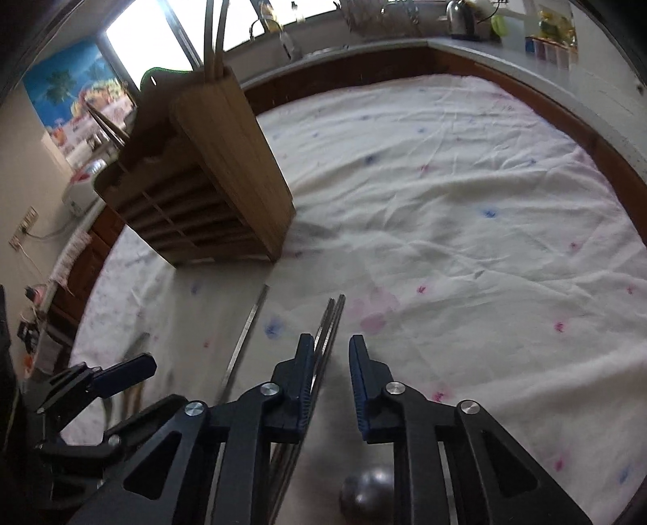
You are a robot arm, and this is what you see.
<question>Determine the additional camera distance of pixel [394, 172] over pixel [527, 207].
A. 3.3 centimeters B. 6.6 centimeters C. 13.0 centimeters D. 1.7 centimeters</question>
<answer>B</answer>
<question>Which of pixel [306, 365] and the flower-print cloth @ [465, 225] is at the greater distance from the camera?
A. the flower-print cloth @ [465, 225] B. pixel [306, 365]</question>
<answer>A</answer>
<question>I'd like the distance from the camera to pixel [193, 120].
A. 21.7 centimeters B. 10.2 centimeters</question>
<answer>B</answer>
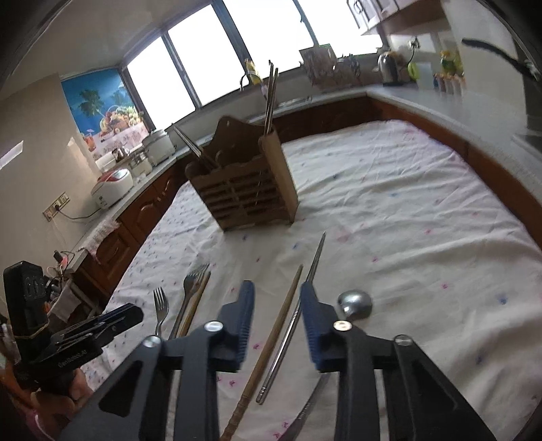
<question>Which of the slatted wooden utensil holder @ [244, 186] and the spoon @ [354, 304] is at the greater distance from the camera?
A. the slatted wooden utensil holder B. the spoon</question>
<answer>A</answer>
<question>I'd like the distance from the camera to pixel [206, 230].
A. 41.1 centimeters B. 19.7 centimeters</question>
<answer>A</answer>
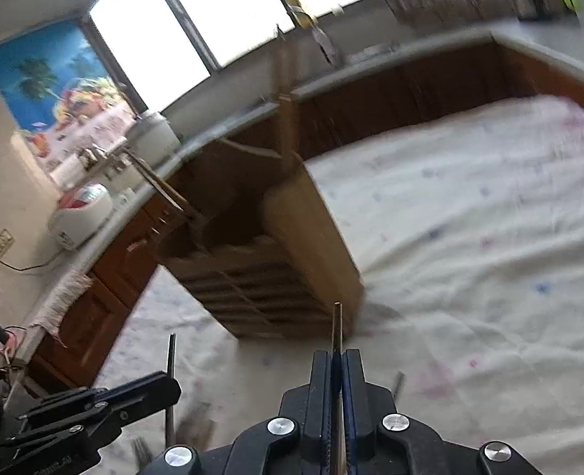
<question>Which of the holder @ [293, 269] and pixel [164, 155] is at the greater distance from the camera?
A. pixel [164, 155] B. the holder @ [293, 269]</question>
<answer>A</answer>
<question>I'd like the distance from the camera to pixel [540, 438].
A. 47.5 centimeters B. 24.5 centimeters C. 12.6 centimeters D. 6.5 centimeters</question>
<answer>C</answer>
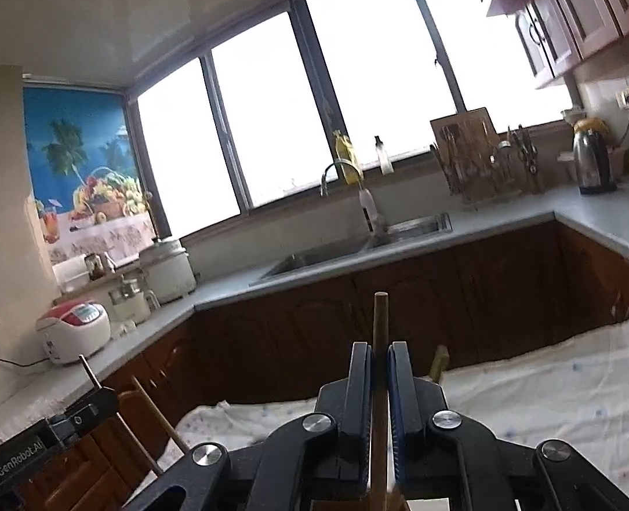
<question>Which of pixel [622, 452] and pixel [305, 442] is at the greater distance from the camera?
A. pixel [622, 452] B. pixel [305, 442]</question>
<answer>A</answer>
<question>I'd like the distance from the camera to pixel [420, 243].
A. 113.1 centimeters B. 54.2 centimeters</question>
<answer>A</answer>
